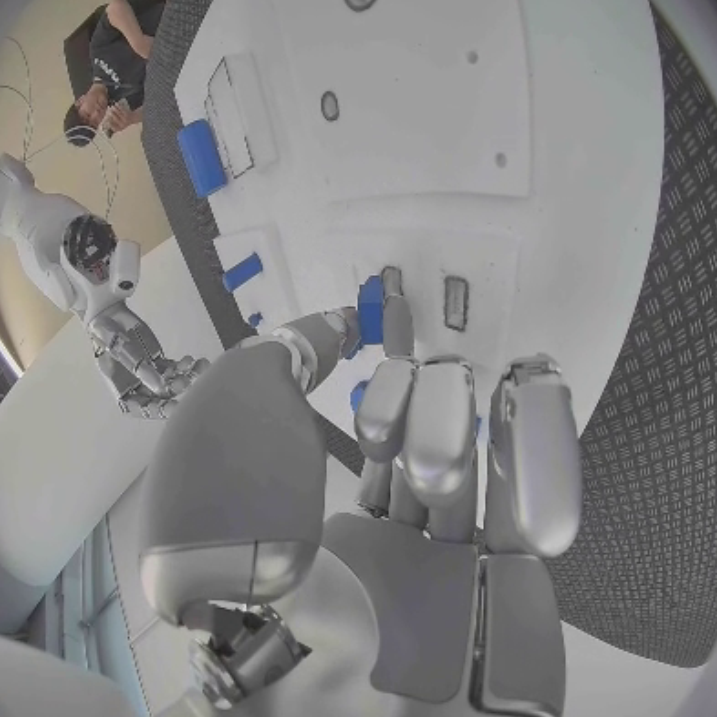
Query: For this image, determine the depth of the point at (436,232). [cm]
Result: 10.5 centimeters
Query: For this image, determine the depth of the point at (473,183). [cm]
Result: 8.1 centimeters
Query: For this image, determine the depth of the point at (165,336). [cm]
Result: 116.5 centimeters
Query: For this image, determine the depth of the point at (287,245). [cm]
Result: 19.4 centimeters
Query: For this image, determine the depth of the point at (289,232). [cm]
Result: 18.3 centimeters
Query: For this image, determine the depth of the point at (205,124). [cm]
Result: 16.8 centimeters
